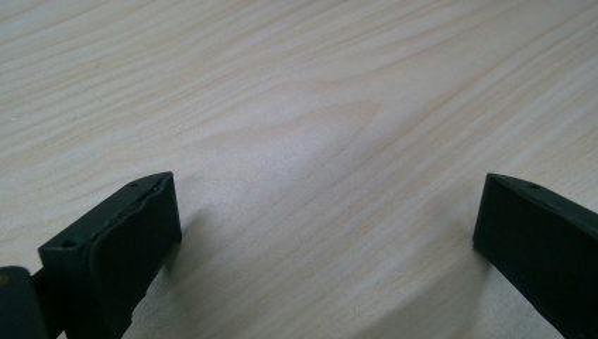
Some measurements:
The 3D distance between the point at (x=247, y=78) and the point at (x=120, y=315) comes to 9.5 cm.
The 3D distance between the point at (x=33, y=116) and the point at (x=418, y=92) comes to 15.3 cm.
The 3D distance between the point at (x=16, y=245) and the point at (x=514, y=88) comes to 18.8 cm.
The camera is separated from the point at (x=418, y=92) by 12.1 cm.
